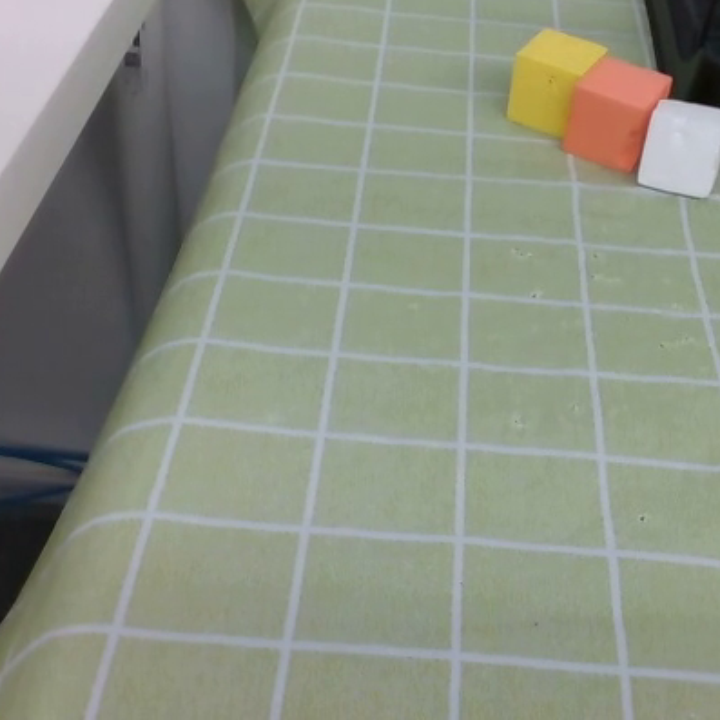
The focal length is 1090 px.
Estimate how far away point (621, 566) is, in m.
0.336
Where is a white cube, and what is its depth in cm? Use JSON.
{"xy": [684, 147], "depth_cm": 48.9}
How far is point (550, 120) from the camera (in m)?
0.527
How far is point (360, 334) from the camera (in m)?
0.411
